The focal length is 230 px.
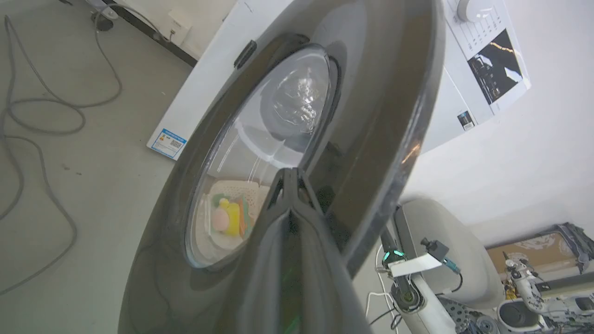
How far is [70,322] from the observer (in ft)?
1.372

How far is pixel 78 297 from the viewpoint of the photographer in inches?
17.53

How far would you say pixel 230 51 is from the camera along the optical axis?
45.0 centimetres

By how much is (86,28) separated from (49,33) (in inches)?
4.47

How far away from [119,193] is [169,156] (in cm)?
17.7

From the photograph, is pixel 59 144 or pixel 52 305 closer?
pixel 52 305

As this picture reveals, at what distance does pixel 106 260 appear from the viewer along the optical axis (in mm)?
508

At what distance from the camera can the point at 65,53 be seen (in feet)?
2.070

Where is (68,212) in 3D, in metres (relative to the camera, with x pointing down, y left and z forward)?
(0.118, 0.516, 0.496)

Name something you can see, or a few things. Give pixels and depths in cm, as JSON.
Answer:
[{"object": "blue label", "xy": [168, 141], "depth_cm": 66.8}]

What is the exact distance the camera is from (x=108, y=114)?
0.649 metres

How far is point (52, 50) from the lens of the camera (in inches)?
23.92

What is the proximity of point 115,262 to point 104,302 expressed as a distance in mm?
85

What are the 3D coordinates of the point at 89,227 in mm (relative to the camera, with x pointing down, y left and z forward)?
(155, 479, 514)

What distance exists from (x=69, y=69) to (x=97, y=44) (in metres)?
0.150

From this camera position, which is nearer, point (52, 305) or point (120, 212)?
point (52, 305)

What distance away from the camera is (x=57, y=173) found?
512 millimetres

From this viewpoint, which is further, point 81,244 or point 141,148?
point 141,148
